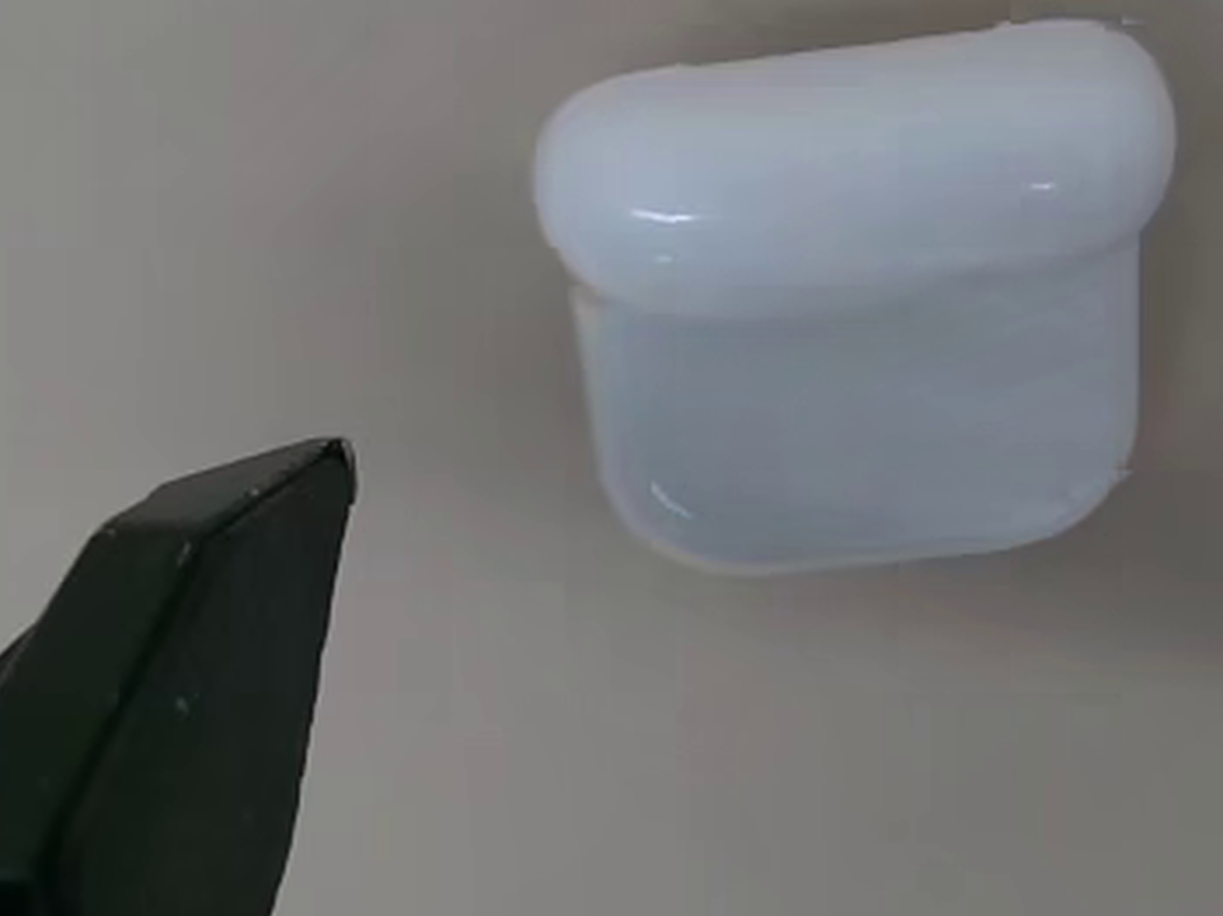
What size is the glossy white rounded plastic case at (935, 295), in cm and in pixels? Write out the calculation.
Physical size ≈ 4.6 cm
Endpoints: (579, 341), (1136, 270)
Apparent size = √((1136 - 579)² + (341 - 270)²) = 562 px
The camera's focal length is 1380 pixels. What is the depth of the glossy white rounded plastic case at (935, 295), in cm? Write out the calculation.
Depth = focal length × physical size / apparent size = 1380 × 4.6 / 562 = 11.3 cm
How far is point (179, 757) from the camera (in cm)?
7.0
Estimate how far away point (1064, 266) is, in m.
0.108
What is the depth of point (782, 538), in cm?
11.7
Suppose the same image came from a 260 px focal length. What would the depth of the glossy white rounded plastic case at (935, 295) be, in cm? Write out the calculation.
Depth = focal length × physical size / apparent size = 260 × 4.6 / 562 = 2.1 cm
